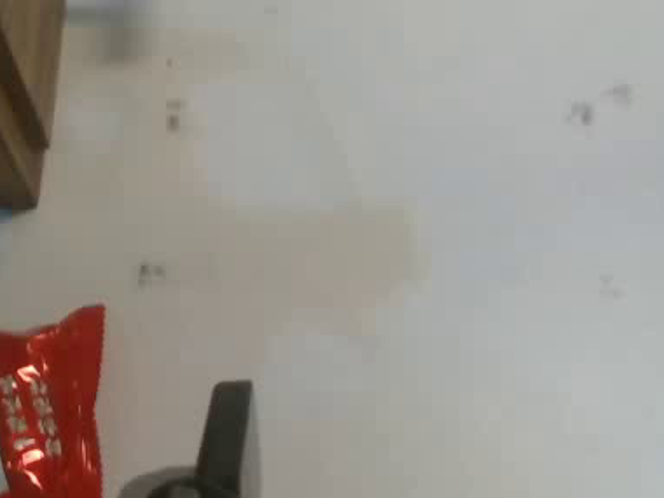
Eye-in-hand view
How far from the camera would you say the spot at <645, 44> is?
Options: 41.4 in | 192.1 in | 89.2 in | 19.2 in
19.2 in
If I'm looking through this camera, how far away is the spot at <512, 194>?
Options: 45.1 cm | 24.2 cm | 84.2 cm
45.1 cm
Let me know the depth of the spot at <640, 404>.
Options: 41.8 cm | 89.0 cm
41.8 cm
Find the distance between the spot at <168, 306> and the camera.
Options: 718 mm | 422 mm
422 mm
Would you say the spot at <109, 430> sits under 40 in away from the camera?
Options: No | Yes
Yes
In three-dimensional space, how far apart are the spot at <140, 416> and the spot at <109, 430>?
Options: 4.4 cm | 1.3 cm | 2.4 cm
1.3 cm
